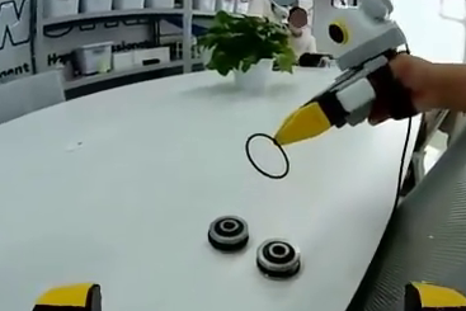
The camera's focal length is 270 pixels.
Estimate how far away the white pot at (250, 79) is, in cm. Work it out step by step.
Actual size ~ 12.1 cm
Edge pixels: (235, 76), (268, 76)
Size in the image = 268 - 235 = 33 px
Depth = focal length * actual size / size in the image = 270 * 12.1 / 33 = 99.0 cm
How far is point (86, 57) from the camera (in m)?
1.796
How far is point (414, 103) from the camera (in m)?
0.263
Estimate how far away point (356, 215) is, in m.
0.336
